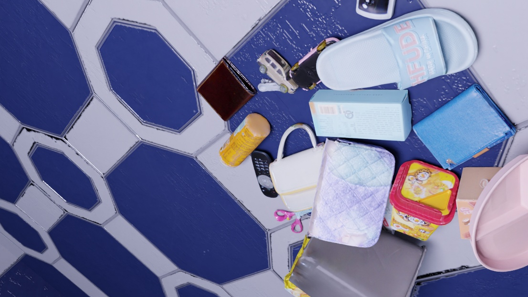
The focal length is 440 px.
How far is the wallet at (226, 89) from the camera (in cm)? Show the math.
Opposite edges: (210, 72), (242, 106)
Physical size across the line of sight: about 9.7 cm
Size in pixels = sqrt((242 - 210)^2 + (106 - 72)^2) = 47 px
Distance = focal length * physical size / size in pixels = 440 * 9.7 / 47 = 90.8 cm
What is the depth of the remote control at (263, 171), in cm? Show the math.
Opposite edges: (260, 150), (270, 197)
Physical size across the line of sight: about 11.0 cm
Size in pixels = sqrt((270 - 260)^2 + (197 - 150)^2) = 48 px
Distance = focal length * physical size / size in pixels = 440 * 11.0 / 48 = 100.8 cm
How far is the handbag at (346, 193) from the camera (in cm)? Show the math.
Opposite edges: (362, 143), (343, 244)
Physical size across the line of sight: about 19.4 cm
Size in pixels = sqrt((362 - 343)^2 + (244 - 143)^2) = 103 px
Distance = focal length * physical size / size in pixels = 440 * 19.4 / 103 = 82.9 cm
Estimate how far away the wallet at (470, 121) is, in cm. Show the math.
Opposite edges: (430, 152), (498, 106)
Physical size across the line of sight: about 13.5 cm
Size in pixels = sqrt((498 - 430)^2 + (152 - 106)^2) = 82 px
Distance = focal length * physical size / size in pixels = 440 * 13.5 / 82 = 72.4 cm
